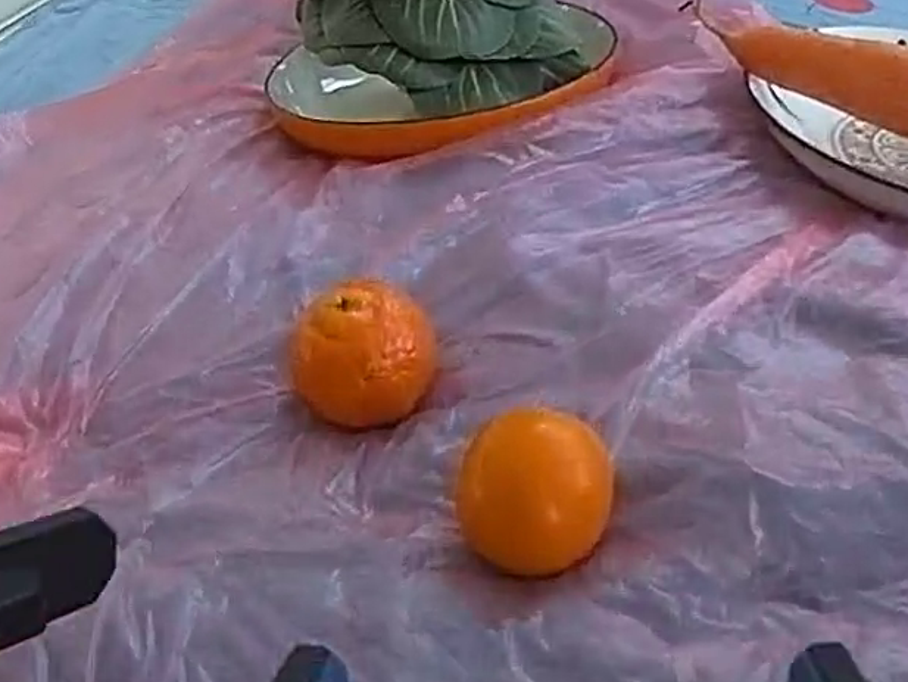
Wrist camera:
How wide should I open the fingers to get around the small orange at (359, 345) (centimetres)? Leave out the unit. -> 4.4
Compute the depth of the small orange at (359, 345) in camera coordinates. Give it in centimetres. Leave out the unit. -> 25.4
